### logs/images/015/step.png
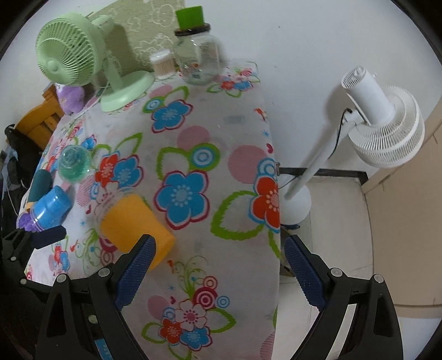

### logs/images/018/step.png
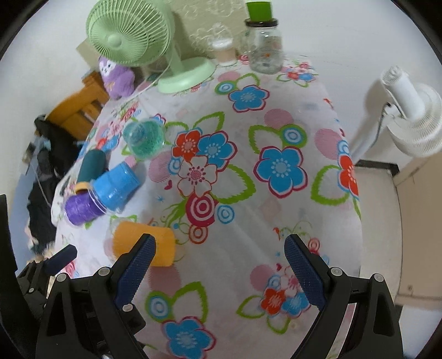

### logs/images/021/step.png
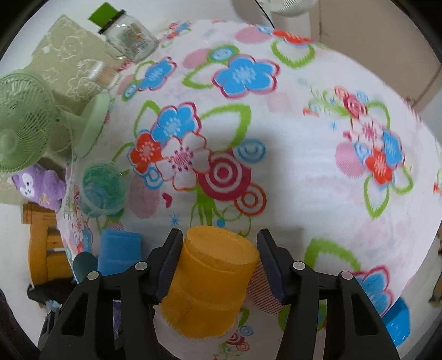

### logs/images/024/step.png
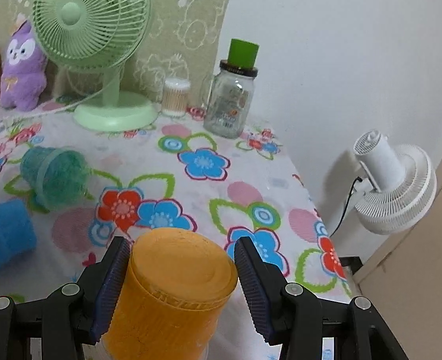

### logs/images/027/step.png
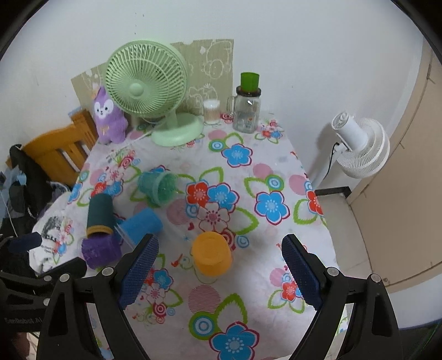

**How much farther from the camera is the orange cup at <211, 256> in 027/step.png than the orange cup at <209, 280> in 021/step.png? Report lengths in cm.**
14.5 cm

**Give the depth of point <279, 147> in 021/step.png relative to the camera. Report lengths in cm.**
around 15.2 cm

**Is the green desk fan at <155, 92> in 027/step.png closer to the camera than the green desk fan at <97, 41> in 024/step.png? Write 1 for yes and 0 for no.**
0

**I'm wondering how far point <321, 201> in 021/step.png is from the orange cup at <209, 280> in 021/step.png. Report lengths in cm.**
around 11.5 cm

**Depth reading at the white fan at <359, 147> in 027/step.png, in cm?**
around 49.7 cm

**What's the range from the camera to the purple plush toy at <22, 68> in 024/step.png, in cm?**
around 34.4 cm

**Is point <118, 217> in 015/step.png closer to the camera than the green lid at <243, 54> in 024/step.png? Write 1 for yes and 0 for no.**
1

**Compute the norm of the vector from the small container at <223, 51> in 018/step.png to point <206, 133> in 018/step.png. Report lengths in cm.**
around 26.3 cm

